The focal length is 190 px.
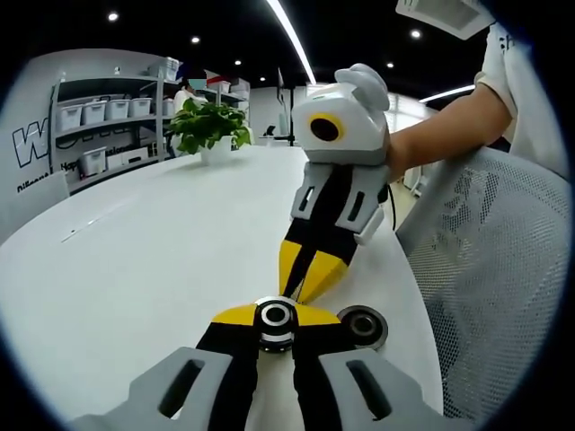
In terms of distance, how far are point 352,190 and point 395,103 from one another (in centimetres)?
627.3

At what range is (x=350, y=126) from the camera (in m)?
0.117

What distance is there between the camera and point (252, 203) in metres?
0.359

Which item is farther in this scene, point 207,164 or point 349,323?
point 207,164

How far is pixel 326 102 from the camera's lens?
0.364 ft

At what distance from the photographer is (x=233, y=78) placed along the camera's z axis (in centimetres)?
364.0

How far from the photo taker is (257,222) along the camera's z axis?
0.289 metres

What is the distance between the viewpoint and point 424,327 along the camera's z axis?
0.111 meters

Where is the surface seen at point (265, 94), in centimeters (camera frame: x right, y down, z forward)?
(-52.5, -378.5, 492.1)

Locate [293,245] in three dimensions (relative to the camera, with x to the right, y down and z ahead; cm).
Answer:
(0.9, 2.2, 15.3)

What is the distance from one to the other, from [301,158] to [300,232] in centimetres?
88.8

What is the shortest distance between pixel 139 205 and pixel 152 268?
0.267 metres

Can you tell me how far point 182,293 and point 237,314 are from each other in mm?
93

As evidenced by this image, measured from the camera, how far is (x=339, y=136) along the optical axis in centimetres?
12.7

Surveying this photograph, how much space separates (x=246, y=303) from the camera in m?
0.148

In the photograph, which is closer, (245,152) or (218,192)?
(218,192)

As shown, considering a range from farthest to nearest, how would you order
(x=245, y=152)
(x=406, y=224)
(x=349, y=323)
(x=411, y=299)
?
(x=245, y=152) > (x=406, y=224) > (x=411, y=299) > (x=349, y=323)
